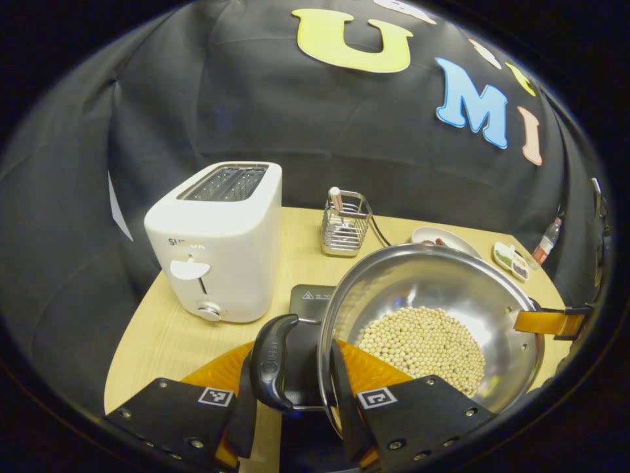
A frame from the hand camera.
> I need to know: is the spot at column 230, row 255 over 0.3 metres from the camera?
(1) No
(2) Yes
(1)
